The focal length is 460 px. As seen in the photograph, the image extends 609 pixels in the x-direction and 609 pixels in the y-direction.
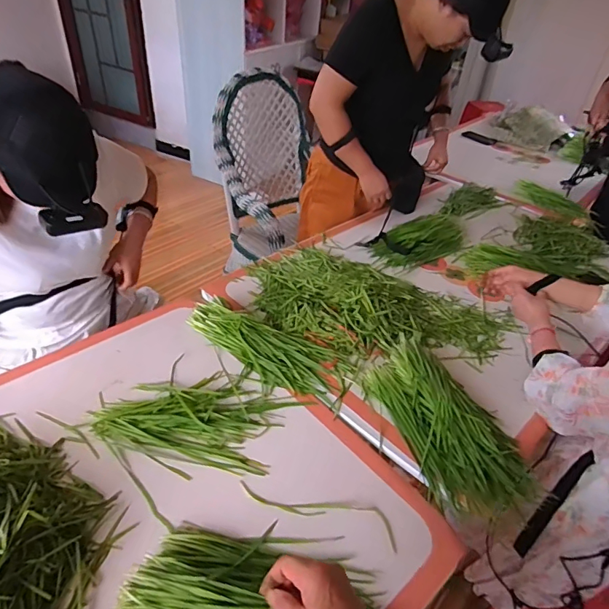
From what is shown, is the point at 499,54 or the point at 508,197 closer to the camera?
the point at 499,54

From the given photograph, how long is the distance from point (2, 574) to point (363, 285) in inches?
33.07

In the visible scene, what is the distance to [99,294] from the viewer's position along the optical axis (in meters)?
1.12

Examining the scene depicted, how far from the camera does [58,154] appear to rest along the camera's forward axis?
0.76m

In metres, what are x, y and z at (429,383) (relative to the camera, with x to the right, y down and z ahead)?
(0.239, 0.151, 0.871)

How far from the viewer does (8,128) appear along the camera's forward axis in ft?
2.37

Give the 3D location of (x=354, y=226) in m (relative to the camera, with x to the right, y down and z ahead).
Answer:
(0.161, -0.253, 1.470)

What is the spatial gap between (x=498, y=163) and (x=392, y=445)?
6.182 feet

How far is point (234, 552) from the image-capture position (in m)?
0.65

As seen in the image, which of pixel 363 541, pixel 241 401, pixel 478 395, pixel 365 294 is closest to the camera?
pixel 363 541

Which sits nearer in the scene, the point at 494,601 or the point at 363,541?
the point at 363,541

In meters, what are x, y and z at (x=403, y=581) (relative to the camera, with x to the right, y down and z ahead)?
(0.144, 0.403, 0.662)

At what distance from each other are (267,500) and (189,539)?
0.13m

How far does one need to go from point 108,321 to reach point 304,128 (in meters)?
1.45

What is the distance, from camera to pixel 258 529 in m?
0.70

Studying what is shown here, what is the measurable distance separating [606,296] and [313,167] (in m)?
0.97

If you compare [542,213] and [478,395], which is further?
[542,213]

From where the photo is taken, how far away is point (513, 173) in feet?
7.07

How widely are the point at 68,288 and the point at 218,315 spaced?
36.8 centimetres

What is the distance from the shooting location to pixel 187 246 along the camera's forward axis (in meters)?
2.73

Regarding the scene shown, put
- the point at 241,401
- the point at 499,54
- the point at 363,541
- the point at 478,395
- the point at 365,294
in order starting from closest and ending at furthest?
the point at 363,541, the point at 241,401, the point at 478,395, the point at 365,294, the point at 499,54

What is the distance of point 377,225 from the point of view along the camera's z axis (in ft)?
4.71

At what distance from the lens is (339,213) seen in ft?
5.10
